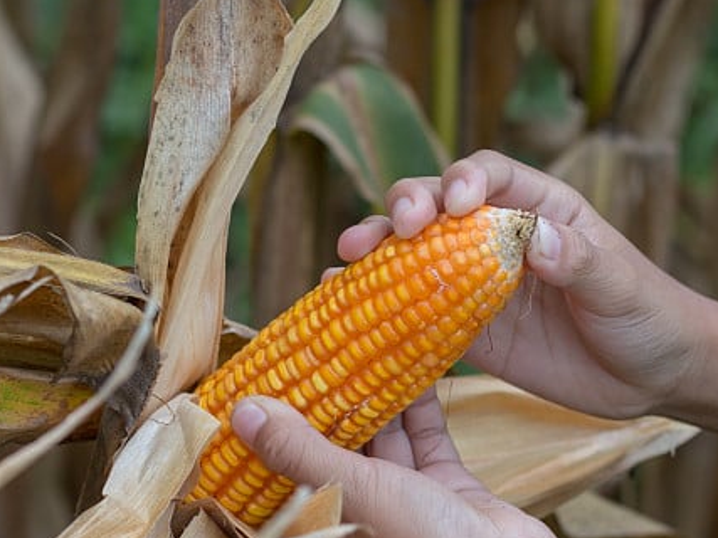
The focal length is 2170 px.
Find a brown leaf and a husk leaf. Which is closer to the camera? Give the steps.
Brown leaf: pixel (214, 147), depth ≈ 73.9 cm
Husk leaf: pixel (545, 443), depth ≈ 84.4 cm
Comparison: 73.9 < 84.4
Closer: brown leaf
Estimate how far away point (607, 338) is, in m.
0.813
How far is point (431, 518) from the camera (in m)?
0.716
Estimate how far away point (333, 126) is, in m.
0.971
